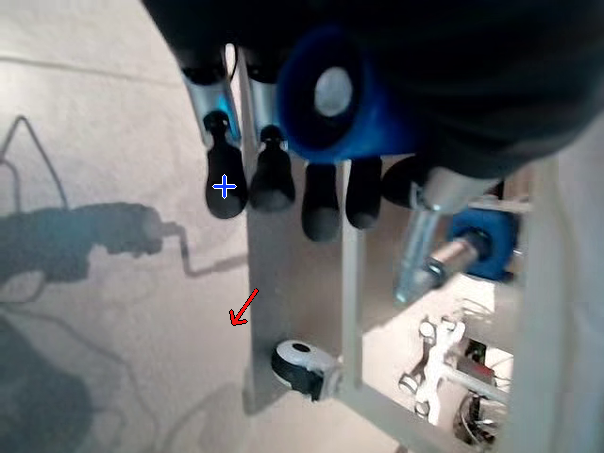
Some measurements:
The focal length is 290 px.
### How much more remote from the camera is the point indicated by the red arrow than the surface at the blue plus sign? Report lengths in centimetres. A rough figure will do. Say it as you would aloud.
forty-nine centimetres

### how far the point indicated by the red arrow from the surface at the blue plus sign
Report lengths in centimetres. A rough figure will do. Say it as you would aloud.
fifty-three centimetres

